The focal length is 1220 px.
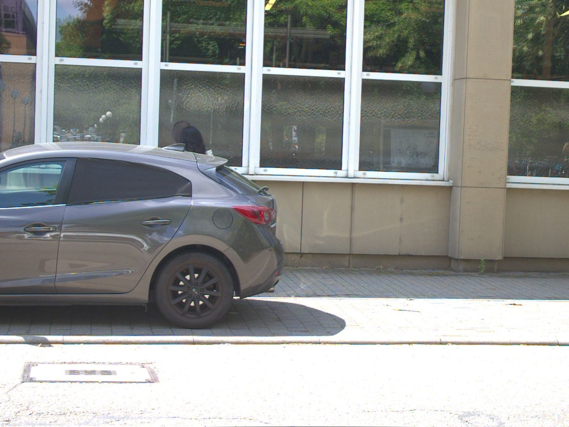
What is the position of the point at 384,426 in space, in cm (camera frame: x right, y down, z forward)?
(56, 119, 684)

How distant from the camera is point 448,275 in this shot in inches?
546

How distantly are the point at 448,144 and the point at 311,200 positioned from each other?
2.44 meters

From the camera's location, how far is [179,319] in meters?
9.88

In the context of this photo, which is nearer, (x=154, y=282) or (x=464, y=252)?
(x=154, y=282)

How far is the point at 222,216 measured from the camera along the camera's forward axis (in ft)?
32.6

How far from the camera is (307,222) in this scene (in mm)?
14050

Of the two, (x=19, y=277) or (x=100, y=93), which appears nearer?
(x=19, y=277)

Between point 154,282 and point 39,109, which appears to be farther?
point 39,109

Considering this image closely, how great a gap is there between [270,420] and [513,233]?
25.3 ft

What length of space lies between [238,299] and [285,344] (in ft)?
1.97

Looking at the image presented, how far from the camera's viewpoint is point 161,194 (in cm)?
992

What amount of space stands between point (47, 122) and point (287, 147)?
122 inches

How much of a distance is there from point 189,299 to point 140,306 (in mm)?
401

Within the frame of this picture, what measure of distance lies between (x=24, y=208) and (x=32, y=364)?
291 cm

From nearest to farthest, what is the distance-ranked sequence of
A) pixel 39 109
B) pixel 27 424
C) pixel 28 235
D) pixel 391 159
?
pixel 27 424 < pixel 28 235 < pixel 39 109 < pixel 391 159

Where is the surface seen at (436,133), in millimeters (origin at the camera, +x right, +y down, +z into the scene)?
(1964, -1029, 15687)

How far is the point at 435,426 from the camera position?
6.95m

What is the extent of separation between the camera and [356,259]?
1418 centimetres

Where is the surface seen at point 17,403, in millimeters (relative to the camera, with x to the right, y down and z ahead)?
(-1579, 1114, 7229)

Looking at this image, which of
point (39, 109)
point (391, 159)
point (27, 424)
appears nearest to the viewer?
point (27, 424)

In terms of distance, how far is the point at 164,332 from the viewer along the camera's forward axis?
10073 mm

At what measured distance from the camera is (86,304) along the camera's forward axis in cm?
980
